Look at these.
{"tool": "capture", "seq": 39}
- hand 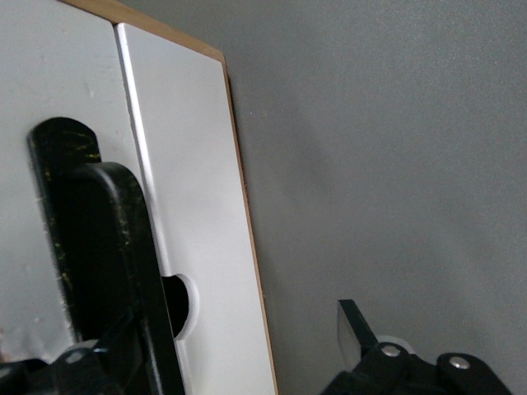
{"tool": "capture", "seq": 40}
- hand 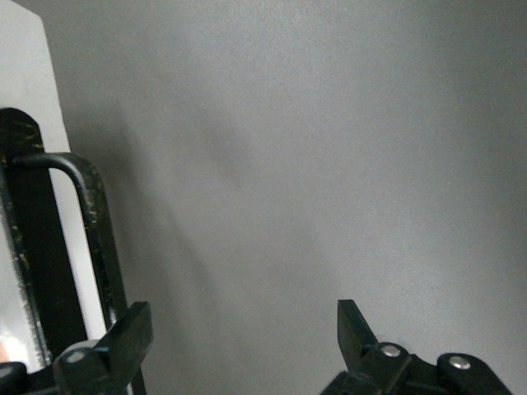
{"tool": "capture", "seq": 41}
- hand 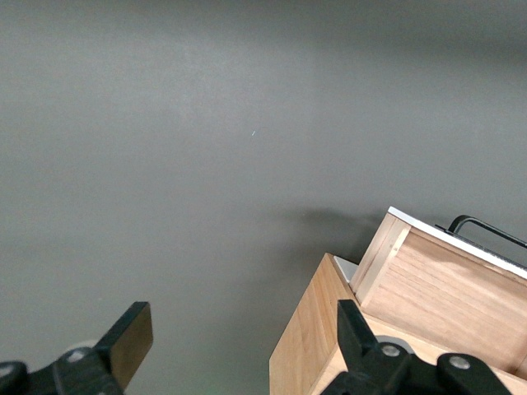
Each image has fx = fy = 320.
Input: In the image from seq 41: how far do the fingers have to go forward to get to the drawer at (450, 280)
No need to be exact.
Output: 302 mm
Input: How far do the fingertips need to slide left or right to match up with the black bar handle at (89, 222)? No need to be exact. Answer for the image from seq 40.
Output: 71 mm left
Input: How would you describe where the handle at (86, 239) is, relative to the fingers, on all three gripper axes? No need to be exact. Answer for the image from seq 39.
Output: 65 mm left; 49 mm up; 27 mm back
